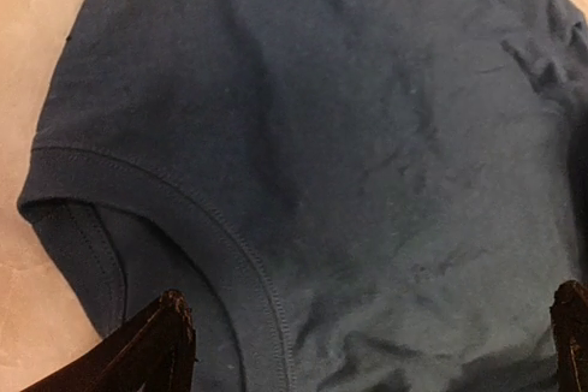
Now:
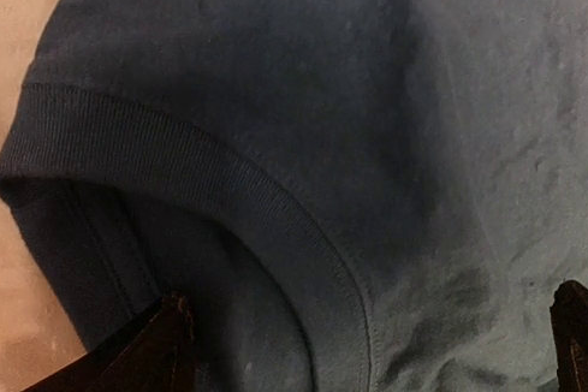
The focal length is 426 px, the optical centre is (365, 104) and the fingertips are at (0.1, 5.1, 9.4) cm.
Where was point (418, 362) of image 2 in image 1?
[318, 330]
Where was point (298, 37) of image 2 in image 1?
[192, 102]
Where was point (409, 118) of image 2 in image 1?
[273, 146]
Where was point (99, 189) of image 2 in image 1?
[81, 205]
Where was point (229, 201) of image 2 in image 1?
[159, 210]
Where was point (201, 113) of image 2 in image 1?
[135, 156]
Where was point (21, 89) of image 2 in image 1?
[30, 153]
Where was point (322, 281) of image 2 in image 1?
[229, 265]
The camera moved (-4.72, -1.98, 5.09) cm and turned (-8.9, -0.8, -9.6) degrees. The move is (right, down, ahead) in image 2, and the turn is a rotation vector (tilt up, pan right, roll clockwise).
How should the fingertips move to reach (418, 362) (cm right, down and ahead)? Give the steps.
Same point in image 1: (318, 330)
Lens distortion: too large to triangulate
Estimated depth ≈ 12.4 cm
Right of the camera ≈ 1.8 cm
Down from the camera ≈ 8.7 cm
Offset = (right, down, depth) − fingertips = (1.8, 8.7, 12.4) − (0.1, 5.1, 9.4) = (1.7, 3.6, 3.0) cm
Between the fingers? no
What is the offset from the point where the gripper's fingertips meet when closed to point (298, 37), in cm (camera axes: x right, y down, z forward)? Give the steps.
Same point in image 1: (192, 102)
Lens distortion: too large to triangulate
Estimated depth ≈ 10.8 cm
Right of the camera = (x − centre x) × depth / focal length = (298 − 365) × 10.8 / 426 = -1.7 cm
Down from the camera = (y − centre y) × depth / focal length = (37 − 104) × 10.8 / 426 = -1.7 cm
Offset = (right, down, depth) − fingertips = (-1.7, -1.7, 10.8) − (0.1, 5.1, 9.4) = (-1.8, -6.8, 1.4) cm
Between the fingers? no
